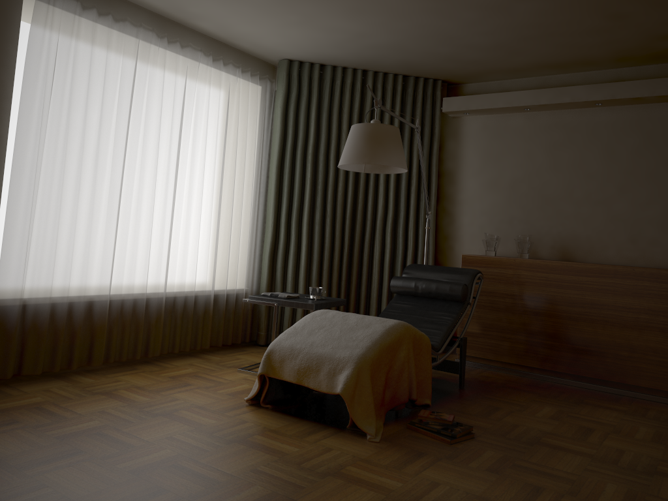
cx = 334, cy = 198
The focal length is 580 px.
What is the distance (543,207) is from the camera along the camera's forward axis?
487 cm

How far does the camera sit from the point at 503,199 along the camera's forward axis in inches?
200

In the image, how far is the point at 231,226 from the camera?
470 centimetres

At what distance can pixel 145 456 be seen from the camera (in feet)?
7.79

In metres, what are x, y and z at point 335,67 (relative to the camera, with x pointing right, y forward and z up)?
(0.01, 5.12, 1.16)

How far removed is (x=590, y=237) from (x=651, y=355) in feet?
3.42

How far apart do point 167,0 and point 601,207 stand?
3.63m

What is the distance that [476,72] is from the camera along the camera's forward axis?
499 cm

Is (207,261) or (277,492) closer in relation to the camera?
(277,492)

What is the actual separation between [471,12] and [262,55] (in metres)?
1.93

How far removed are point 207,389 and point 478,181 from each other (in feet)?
9.87

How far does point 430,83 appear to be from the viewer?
5265 millimetres

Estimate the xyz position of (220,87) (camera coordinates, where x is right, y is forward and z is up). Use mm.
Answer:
(-891, 4538, 879)

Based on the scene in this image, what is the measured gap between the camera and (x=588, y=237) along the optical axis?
4649 millimetres

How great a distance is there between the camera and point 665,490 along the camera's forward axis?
2.39 m

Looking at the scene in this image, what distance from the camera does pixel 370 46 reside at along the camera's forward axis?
4527 millimetres

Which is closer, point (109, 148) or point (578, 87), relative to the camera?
point (109, 148)

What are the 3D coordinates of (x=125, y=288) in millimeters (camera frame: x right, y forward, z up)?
(-1402, 3875, -601)

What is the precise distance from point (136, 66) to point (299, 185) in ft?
5.55

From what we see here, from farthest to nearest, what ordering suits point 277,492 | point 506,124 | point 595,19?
point 506,124 → point 595,19 → point 277,492

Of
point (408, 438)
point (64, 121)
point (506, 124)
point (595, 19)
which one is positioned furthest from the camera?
point (506, 124)

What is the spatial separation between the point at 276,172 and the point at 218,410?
91.5 inches

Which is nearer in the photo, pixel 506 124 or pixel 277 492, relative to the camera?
pixel 277 492
